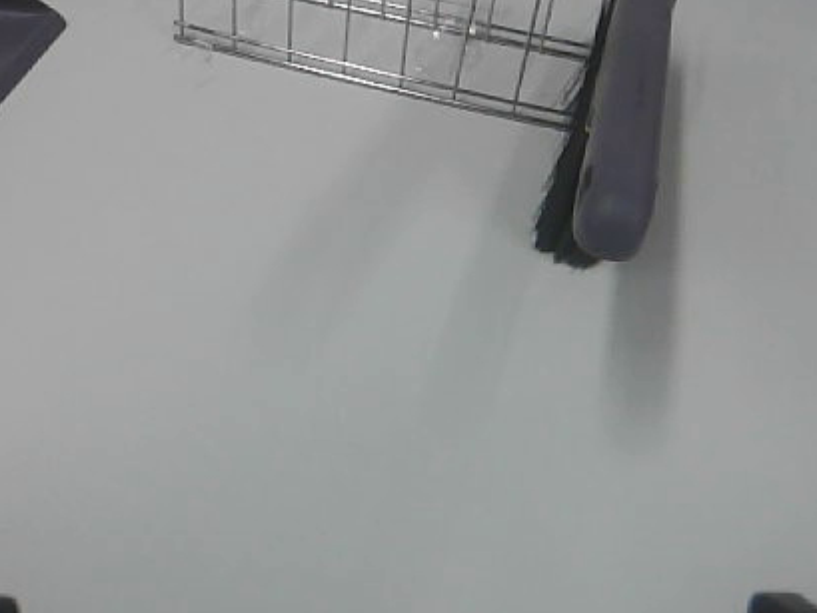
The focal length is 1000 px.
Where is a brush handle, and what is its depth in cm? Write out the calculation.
Pixel: (626, 120)
Edges: (594, 102), (661, 113)
Span in pixels = sqrt((661 - 594)^2 + (113 - 102)^2) = 68 px
Actual span: about 2.7 cm
Distance from the camera = focal length * actual span / span in pixels = 1000 * 2.7 / 68 = 39.7 cm
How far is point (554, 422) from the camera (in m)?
0.465
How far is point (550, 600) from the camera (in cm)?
40.5
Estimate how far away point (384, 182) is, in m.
0.568
